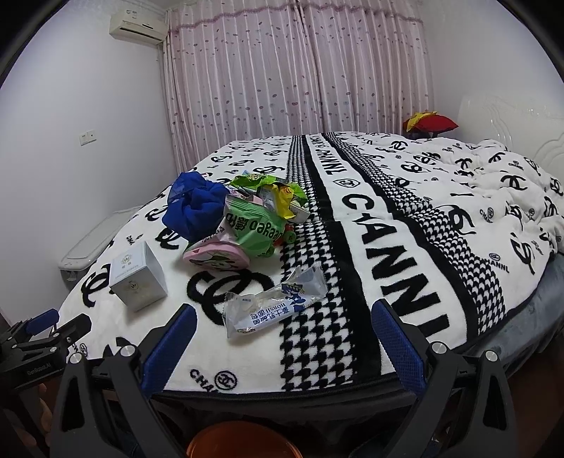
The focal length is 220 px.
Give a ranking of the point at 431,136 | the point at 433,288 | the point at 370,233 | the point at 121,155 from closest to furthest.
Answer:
the point at 433,288, the point at 370,233, the point at 121,155, the point at 431,136

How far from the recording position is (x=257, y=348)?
0.690 ft

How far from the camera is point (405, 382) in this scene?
6.4 centimetres

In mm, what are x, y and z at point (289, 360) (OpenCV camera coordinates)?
(6, 118, 200)

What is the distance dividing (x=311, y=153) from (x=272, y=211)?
71.7cm

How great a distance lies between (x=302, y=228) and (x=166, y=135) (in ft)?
7.975

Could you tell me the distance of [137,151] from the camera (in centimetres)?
155.1

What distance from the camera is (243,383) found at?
0.634ft

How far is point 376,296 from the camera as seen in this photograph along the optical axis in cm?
24.2

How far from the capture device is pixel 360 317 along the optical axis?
220 millimetres

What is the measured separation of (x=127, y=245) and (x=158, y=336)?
17.07 inches

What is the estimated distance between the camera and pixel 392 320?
0.088 metres

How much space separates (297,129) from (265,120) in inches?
13.98

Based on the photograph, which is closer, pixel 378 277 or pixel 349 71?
pixel 378 277

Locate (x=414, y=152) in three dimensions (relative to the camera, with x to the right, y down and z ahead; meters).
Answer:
(0.646, -0.461, 0.859)

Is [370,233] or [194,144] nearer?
[370,233]

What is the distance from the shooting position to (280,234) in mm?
277
